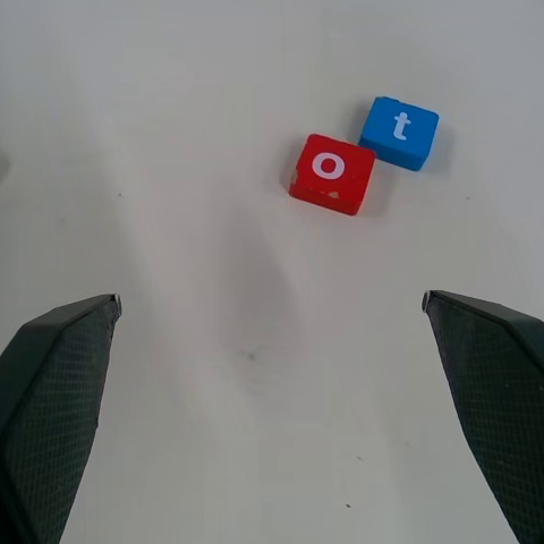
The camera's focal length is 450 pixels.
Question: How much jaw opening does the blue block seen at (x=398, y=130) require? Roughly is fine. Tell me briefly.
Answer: The width of the blue block seen at (x=398, y=130) is 3 cm.

